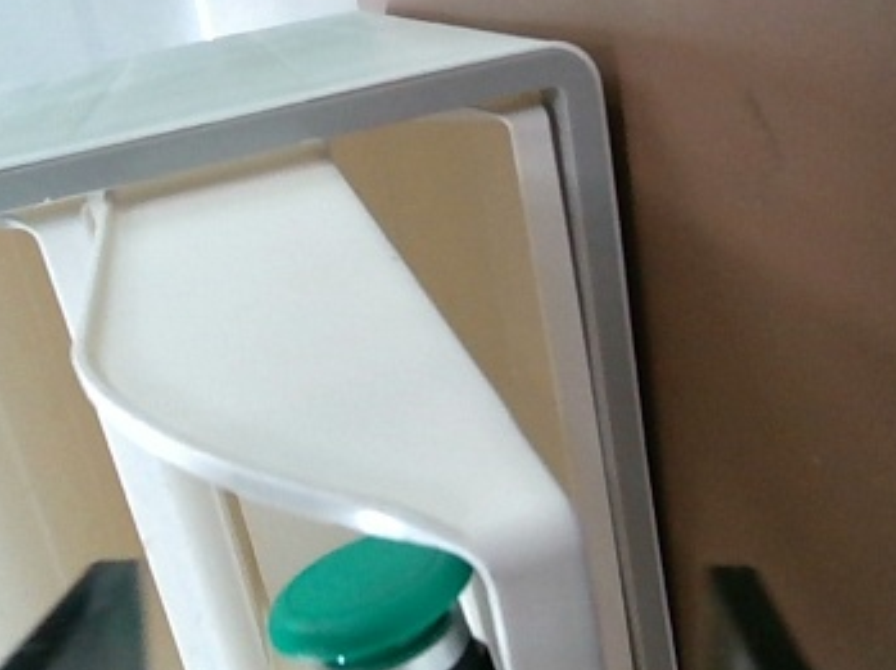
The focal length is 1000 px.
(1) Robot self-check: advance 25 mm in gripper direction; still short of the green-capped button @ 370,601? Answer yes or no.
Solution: Yes.
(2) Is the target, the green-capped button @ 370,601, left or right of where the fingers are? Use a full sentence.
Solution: In this image, the green-capped button @ 370,601 sits on the gripper's left.
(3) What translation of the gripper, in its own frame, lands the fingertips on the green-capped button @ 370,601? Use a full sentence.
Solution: Using the gripper's own axes, the move from the fingertips to the green-capped button @ 370,601 is 15 mm to the left, 22 mm down and 56 mm forward.
